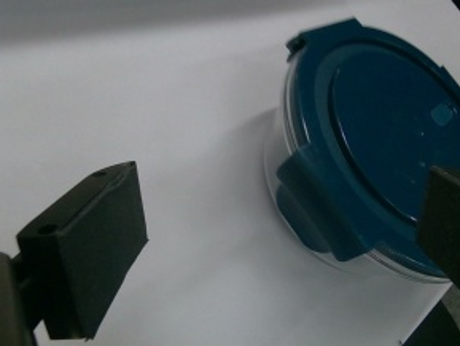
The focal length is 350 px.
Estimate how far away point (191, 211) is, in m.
0.186
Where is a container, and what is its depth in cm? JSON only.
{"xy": [381, 118], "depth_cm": 17.1}
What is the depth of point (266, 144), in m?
0.223
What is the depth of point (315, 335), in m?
0.188
